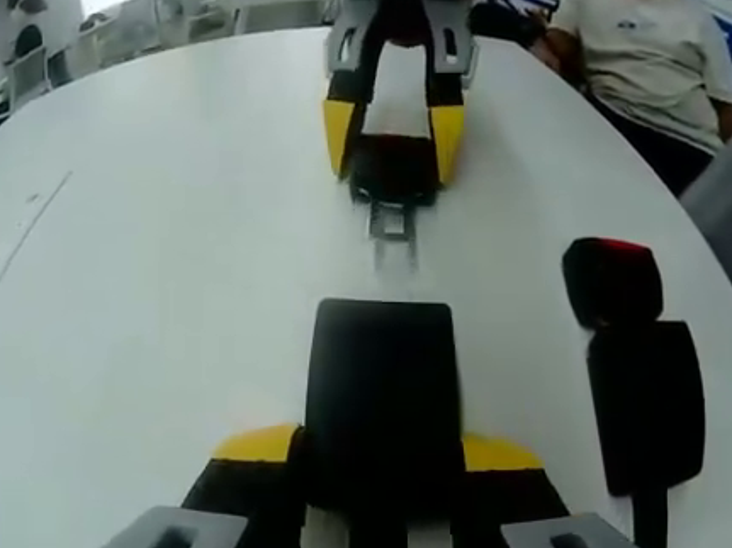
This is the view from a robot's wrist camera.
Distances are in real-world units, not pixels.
Euclidean the spot at column 167, row 279–the spot at column 107, row 503: 123 millimeters
viewer distance to the spot at column 107, row 503: 100 millimeters
depth excess of the spot at column 493, row 148 over the spot at column 167, row 279: 87 millimeters
